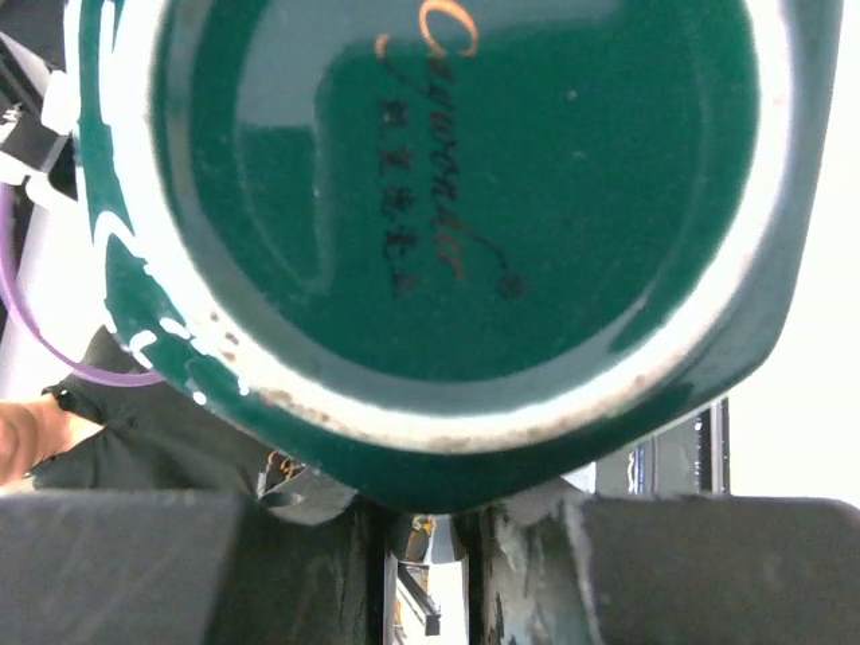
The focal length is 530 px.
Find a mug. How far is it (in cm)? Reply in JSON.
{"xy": [449, 245], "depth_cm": 6.9}
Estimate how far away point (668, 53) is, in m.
0.065
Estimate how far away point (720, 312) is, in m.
0.070
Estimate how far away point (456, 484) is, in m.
0.072
